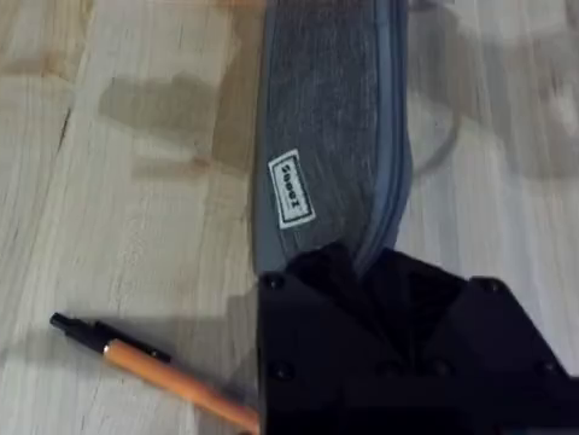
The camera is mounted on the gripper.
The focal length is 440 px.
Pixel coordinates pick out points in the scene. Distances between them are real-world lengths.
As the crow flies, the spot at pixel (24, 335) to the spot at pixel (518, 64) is 0.375 m.
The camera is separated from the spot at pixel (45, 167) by 0.245 m.
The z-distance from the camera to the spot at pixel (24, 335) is 0.215 m.
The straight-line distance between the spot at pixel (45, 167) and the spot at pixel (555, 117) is 0.346 m.
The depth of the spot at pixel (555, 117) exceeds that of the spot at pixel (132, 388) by 0.117 m.
